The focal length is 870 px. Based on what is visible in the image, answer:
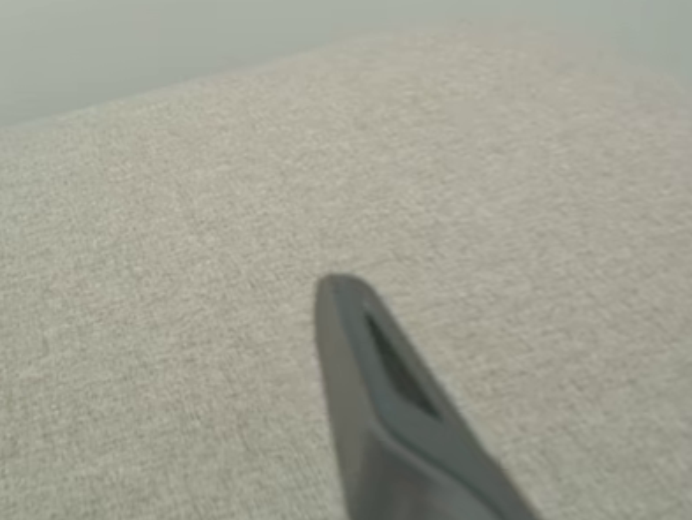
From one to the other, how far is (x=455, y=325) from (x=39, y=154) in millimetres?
231

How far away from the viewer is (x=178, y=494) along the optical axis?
0.732ft

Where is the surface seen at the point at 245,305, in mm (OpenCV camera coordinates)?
(-33, 15, 284)

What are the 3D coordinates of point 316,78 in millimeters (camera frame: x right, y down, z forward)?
(-16, -93, 446)

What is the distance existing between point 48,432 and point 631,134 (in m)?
0.258

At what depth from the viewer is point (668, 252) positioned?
305 millimetres

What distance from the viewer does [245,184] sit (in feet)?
1.146

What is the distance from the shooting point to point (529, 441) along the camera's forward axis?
9.43 inches

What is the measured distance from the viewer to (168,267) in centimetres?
30.4

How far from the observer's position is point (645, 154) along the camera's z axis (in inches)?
14.18

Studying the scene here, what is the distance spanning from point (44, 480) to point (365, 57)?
31.1 centimetres

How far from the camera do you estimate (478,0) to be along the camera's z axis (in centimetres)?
79.9

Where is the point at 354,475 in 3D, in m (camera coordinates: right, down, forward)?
(0.001, 0.022, 0.090)

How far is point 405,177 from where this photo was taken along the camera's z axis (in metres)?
0.347

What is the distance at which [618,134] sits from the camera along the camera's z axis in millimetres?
374

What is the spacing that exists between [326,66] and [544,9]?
16.63 inches
